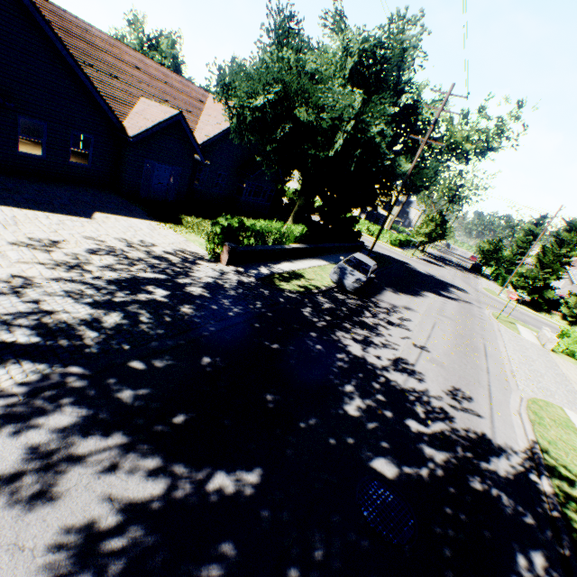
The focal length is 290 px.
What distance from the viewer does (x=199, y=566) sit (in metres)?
3.59

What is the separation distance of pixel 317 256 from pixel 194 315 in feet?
42.7

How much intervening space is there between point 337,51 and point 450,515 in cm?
2213

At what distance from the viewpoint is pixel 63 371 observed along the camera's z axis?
5.28 meters

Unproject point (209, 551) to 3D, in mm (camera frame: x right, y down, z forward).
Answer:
(-1028, 3425, 3760)

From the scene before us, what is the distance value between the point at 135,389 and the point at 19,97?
48.8 feet

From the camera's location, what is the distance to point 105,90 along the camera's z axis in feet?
51.4

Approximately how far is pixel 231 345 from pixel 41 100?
14664mm

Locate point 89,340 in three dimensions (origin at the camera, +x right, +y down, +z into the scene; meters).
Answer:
(-4.22, 1.10, 6.12)

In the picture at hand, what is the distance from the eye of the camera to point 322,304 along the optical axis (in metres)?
12.7

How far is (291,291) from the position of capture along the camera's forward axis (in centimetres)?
1257

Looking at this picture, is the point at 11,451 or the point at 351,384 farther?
the point at 351,384

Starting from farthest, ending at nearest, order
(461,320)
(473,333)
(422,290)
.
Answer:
1. (422,290)
2. (461,320)
3. (473,333)

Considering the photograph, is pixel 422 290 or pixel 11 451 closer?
pixel 11 451

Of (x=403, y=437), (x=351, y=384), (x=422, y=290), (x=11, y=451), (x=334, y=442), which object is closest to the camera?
(x=11, y=451)

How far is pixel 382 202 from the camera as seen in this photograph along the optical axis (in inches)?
886

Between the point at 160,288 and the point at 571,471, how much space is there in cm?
1304

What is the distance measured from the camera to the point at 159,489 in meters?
4.16

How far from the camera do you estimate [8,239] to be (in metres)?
8.48

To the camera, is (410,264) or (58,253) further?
(410,264)

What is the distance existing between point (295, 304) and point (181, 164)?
13165 millimetres

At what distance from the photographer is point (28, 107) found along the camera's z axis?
499 inches

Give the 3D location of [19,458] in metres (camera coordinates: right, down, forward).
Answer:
(-3.64, 2.30, 3.90)
